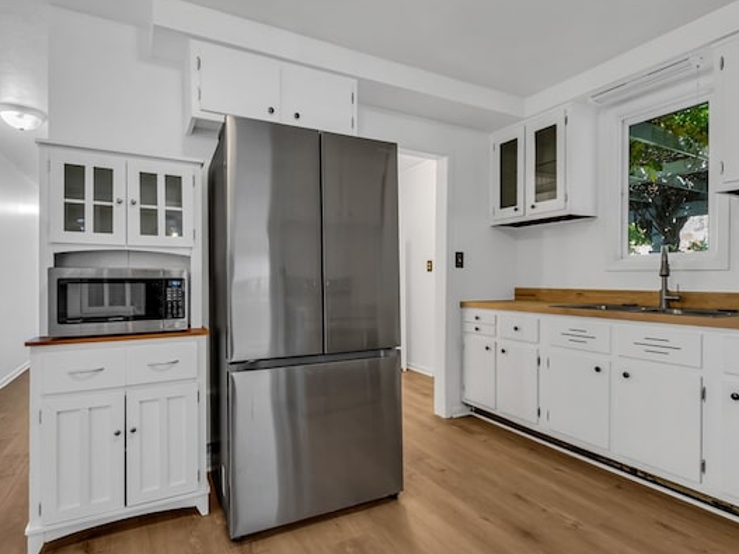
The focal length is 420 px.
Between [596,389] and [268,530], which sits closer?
[268,530]

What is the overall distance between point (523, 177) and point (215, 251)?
2.52 metres

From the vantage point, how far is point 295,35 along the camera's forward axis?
2.55 meters

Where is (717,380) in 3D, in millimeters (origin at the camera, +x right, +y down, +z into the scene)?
(1670, 501, 2125)

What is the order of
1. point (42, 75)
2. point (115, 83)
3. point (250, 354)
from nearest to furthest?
1. point (250, 354)
2. point (115, 83)
3. point (42, 75)

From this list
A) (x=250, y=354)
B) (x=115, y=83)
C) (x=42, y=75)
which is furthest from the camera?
(x=42, y=75)

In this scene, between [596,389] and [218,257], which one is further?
[596,389]

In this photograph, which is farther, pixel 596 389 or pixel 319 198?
pixel 596 389

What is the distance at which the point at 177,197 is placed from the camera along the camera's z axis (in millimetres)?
2216

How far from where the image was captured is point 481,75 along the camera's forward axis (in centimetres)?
315

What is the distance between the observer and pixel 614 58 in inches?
116

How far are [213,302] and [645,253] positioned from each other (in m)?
2.95

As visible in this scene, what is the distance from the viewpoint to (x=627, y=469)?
257 centimetres

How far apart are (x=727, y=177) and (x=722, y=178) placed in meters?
0.02

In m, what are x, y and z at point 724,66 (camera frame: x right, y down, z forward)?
(1.88, -1.12, 2.35)

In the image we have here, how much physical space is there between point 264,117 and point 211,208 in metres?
0.61

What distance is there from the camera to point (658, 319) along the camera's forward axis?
92.9 inches

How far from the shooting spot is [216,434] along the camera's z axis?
2.30m

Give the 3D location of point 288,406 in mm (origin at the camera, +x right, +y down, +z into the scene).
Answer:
(-388, 610, 1983)

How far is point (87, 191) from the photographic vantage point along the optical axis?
6.60 ft

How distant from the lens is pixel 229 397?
1892 millimetres

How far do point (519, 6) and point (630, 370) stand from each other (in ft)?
6.99

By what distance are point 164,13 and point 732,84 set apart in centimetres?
299
